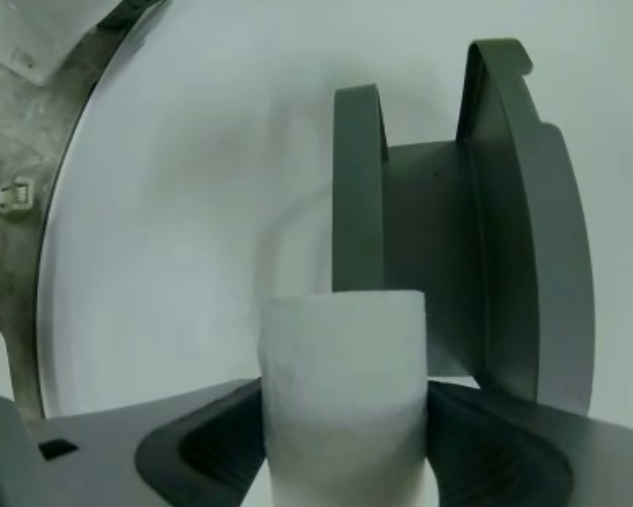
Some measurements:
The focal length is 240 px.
### How far are pixel [309, 34] and the fuller new roll @ [343, 379] from each other?
roughly 367 mm

### depth check: pixel [182, 116] beyond the fuller new roll @ [343, 379]?
yep

### How much distance separates the camera from pixel [309, 34]?
roughly 255 mm

